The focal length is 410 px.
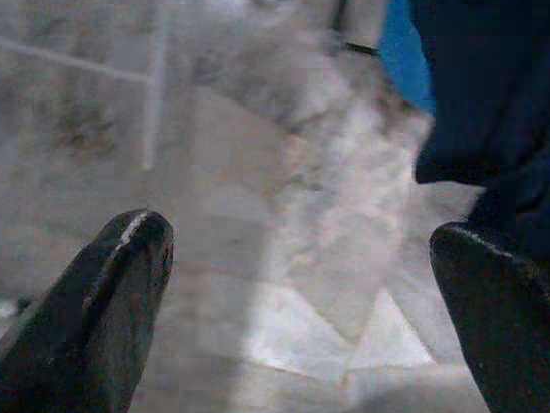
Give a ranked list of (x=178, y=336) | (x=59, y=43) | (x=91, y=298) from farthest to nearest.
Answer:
(x=59, y=43), (x=178, y=336), (x=91, y=298)

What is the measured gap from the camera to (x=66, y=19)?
1040 millimetres

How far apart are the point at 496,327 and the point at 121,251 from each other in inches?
2.79

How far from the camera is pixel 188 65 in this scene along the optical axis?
3.385 ft

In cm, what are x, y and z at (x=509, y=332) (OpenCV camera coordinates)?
(4.2, 2.2, 7.1)

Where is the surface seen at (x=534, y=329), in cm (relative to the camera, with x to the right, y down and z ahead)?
(4.2, 2.0, 6.5)

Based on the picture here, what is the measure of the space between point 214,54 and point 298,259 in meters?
0.61

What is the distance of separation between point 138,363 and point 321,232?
77.1cm

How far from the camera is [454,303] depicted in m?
0.09

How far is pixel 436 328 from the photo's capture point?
0.78 metres

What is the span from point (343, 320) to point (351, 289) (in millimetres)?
63

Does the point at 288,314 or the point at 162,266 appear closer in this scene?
the point at 162,266

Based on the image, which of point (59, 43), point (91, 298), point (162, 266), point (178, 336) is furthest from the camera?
point (59, 43)

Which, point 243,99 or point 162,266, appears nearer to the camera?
point 162,266

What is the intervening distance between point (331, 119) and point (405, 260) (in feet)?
1.30

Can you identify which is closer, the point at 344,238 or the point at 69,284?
the point at 69,284

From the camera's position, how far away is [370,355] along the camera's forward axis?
0.73m

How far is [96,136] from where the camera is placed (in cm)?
87.0

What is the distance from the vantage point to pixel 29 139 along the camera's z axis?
0.85m

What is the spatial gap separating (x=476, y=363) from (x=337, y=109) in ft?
3.31

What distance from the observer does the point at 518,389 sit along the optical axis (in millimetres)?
68

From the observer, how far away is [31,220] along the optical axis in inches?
31.14

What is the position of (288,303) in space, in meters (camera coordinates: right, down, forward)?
(0.025, 0.182, 0.756)
